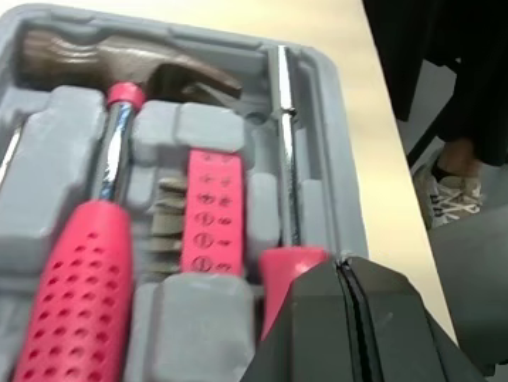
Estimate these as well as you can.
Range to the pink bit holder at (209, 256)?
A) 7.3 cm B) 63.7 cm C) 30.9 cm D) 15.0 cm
D
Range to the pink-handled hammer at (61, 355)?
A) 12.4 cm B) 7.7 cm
A
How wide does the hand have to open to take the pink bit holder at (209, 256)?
1.6 cm
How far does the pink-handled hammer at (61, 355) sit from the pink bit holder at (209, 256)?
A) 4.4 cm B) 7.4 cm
A
